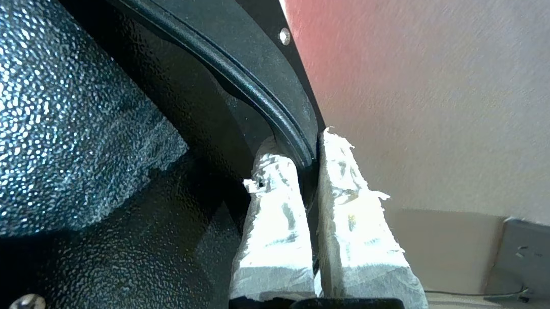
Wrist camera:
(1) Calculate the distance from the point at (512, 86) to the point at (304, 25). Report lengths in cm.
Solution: about 20.7 cm
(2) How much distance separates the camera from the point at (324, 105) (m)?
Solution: about 0.401 m
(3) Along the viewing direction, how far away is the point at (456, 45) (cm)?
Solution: about 29.4 cm
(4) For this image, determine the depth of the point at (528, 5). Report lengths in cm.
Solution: about 25.2 cm
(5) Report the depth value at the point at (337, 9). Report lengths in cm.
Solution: about 32.6 cm
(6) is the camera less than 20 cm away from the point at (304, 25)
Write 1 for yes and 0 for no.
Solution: 0
